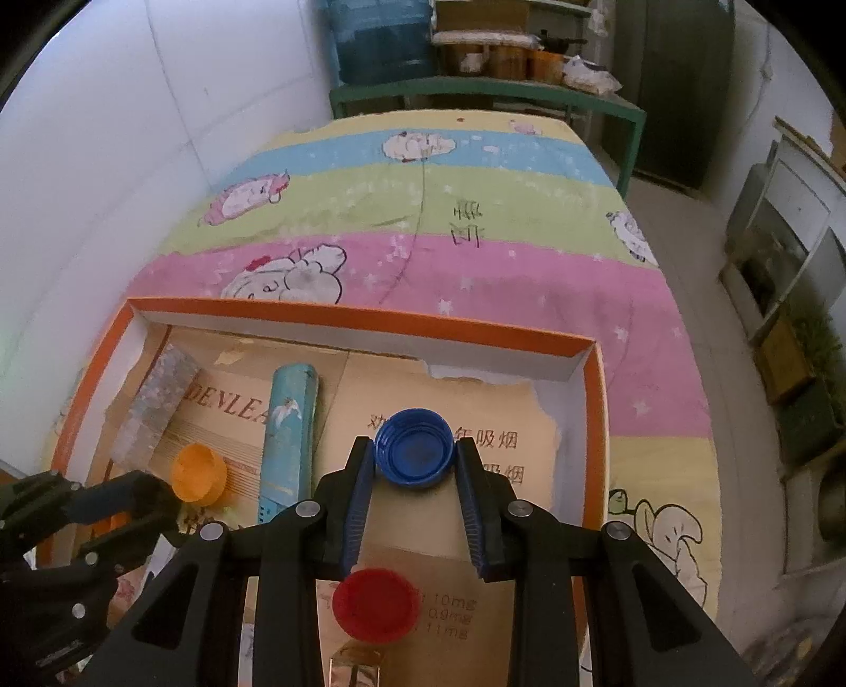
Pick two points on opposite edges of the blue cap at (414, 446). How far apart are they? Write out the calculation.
True size ≈ 3.1 cm
Endpoints: (414, 408), (414, 489)
Size in pixels = 489 - 408 = 81 px
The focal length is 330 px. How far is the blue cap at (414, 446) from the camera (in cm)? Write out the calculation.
Distance from the camera = focal length * true size / size in pixels = 330 * 3.1 / 81 = 12.6 cm
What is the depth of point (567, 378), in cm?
13.5
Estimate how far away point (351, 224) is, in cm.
22.9
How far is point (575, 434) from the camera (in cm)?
12.1
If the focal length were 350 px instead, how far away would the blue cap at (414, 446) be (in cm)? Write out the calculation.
Distance from the camera = focal length * true size / size in pixels = 350 * 3.1 / 81 = 13.4 cm
